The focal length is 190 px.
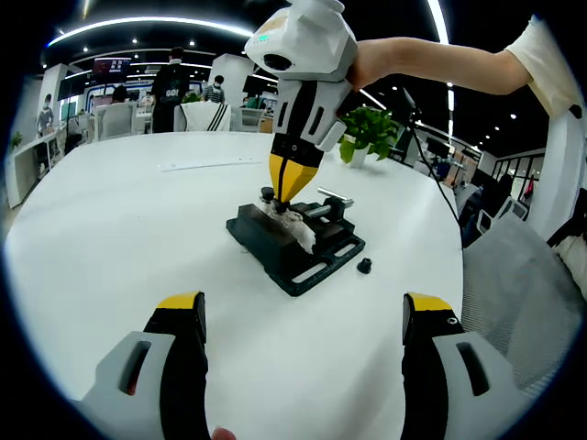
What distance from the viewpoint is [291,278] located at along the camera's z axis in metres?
0.19

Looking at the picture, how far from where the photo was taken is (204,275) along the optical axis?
0.17 m

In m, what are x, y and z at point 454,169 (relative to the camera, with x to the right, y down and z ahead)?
(4.101, -1.178, 3.848)

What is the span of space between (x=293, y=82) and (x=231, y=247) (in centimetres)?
19.3

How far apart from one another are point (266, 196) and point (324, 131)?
0.325 feet

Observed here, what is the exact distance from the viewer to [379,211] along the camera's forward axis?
42.5 centimetres

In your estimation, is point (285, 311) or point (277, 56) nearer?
point (277, 56)

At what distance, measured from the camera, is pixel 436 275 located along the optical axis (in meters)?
0.24

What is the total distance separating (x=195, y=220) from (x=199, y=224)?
11 millimetres

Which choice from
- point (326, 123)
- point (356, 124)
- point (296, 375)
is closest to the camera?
point (296, 375)

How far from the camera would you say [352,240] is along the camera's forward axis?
0.915 ft

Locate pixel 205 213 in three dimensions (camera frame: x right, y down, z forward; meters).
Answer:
(-0.139, 0.000, 0.263)

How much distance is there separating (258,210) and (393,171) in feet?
3.51

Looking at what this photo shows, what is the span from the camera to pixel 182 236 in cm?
20.7

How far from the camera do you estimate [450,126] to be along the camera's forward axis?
13.238ft

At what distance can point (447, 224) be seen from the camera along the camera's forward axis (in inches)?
19.45

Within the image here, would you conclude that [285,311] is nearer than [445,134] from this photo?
Yes
